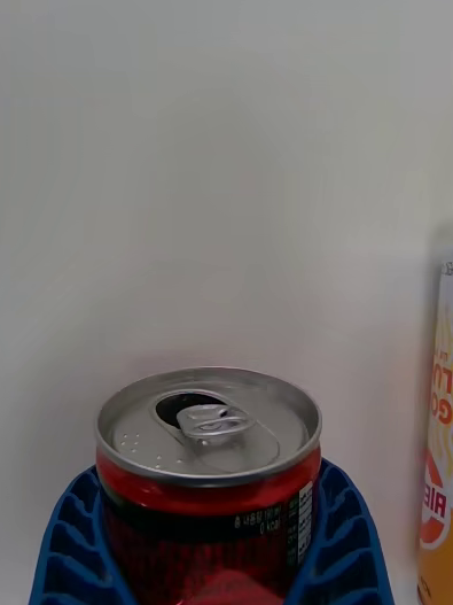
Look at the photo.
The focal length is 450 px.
**Question:** So how far away from us is the spot at column 156, row 69 in this picture (meters)? Answer in a sentence.
**Answer:** From where the picture was taken, the spot at column 156, row 69 is about 0.141 m away.

**Question:** Which is farther away in this picture, the dented red aluminium can at column 211, row 490 or the spot at column 225, row 23? Answer in a sentence.
**Answer:** From the camera's viewpoint, the farther of the dented red aluminium can at column 211, row 490 and the spot at column 225, row 23 is the spot at column 225, row 23.

**Question:** Give the depth of the spot at column 124, row 25 relative to the camera. Answer in meters. Answer in a sentence.
**Answer:** The z-distance from the camera to the spot at column 124, row 25 is 0.138 m.

**Question:** Find the distance between the spot at column 352, row 4 and the camera. Answer in meters. Answer in a sentence.
**Answer:** Seen from the camera, the spot at column 352, row 4 lies at a depth of 0.156 m.

**Question:** Measure the straight-line distance from the dented red aluminium can at column 211, row 490 to the spot at column 156, row 69. Answer in meters. Answer in a sentence.
**Answer:** Going straight from the dented red aluminium can at column 211, row 490 to the spot at column 156, row 69 covers 0.123 m.

